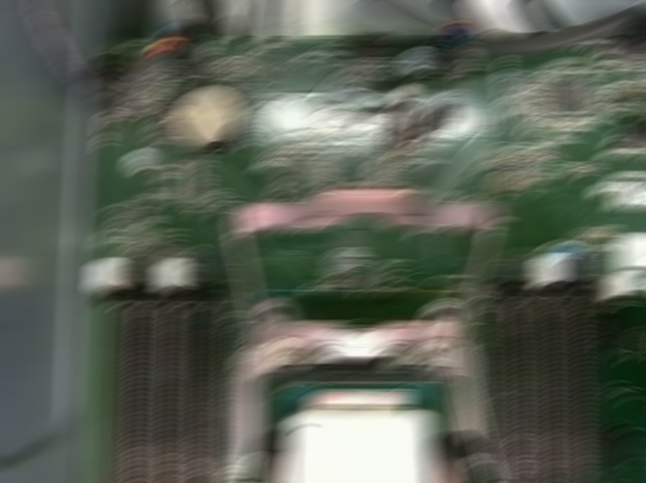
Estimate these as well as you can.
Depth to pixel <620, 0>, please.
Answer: 190 mm
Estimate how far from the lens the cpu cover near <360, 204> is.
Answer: 117 mm
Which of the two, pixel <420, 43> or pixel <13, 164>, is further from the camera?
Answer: pixel <420, 43>
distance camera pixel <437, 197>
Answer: 173 mm
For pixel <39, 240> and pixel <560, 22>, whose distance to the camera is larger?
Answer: pixel <560, 22>
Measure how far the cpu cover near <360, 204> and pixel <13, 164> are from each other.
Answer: 95 mm
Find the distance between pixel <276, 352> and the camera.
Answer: 163 mm
